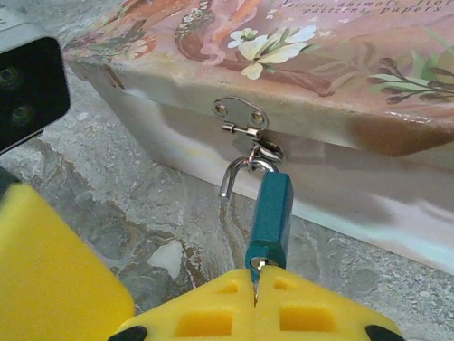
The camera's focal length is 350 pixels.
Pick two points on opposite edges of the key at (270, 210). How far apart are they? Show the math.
Physical size ≈ 2.7 cm
Opposite edges: (265, 264), (275, 171)
Size in pixels = √((275 − 265)² + (264 − 171)²) = 94 px
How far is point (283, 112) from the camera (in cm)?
10.8
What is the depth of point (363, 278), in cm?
14.8
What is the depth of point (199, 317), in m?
0.072
